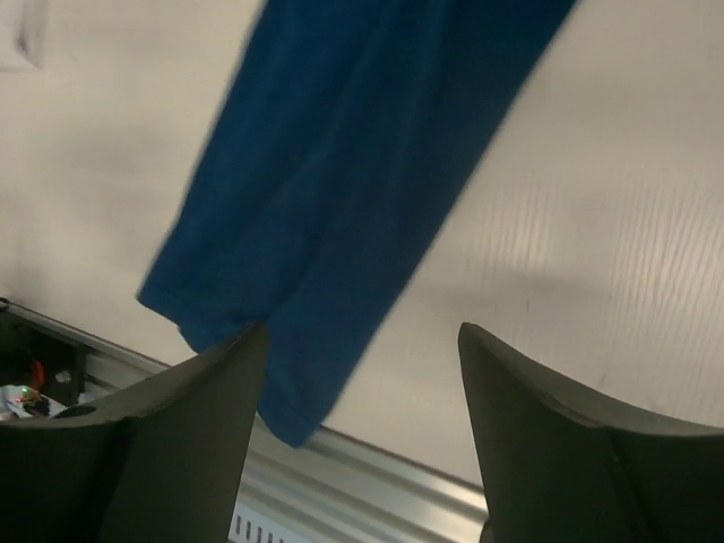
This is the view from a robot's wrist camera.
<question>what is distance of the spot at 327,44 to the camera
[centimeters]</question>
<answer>about 30 centimeters</answer>
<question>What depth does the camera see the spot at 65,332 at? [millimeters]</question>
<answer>about 448 millimeters</answer>
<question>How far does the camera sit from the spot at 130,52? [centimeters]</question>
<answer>about 38 centimeters</answer>
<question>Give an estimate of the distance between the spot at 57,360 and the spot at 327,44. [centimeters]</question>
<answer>about 41 centimeters</answer>
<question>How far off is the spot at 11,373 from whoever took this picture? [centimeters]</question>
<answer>about 45 centimeters</answer>
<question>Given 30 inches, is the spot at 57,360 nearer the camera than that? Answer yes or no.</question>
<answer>yes</answer>
